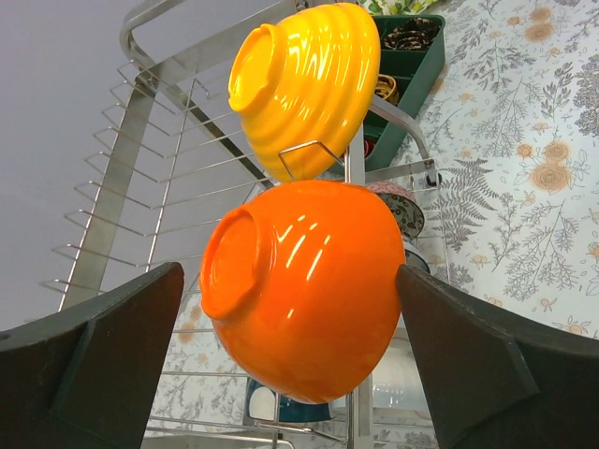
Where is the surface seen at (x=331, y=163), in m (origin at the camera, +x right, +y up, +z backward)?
(0.024, 0.039, -0.220)

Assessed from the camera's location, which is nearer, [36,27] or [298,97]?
[298,97]

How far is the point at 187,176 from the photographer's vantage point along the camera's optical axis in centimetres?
67.3

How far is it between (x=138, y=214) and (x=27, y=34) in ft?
0.94

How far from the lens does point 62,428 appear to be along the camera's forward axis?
0.247ft

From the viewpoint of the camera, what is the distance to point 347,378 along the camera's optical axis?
155 mm

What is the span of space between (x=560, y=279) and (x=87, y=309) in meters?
0.53

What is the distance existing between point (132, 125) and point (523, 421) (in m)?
0.41

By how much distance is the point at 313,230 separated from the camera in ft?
0.50

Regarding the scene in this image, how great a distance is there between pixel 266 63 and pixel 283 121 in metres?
0.04

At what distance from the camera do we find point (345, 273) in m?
0.15

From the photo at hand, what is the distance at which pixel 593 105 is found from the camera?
518mm

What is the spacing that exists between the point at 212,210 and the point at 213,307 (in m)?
0.59

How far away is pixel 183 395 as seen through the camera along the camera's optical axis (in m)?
0.64

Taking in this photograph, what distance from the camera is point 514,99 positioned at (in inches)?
22.80

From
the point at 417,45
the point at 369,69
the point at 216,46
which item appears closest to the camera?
the point at 369,69

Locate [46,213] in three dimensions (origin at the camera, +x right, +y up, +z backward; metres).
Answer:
(-0.352, 0.020, -0.520)

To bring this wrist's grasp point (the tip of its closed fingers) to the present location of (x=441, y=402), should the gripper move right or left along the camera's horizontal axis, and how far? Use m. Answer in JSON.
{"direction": "right", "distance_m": 0.045}

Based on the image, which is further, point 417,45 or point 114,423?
point 417,45

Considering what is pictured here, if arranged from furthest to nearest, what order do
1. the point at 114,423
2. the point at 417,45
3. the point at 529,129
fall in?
1. the point at 417,45
2. the point at 529,129
3. the point at 114,423

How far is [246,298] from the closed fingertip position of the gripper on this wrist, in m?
0.02

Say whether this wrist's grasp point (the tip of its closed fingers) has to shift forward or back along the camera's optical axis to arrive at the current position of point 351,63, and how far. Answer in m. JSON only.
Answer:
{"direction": "forward", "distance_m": 0.055}

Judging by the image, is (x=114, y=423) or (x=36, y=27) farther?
(x=36, y=27)

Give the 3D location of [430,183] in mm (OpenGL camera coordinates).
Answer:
(222, 71, -586)

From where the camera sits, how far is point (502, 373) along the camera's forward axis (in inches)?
2.94

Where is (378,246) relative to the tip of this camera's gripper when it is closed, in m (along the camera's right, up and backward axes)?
(0.038, 0.010, -0.006)

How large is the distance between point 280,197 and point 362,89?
0.274 feet
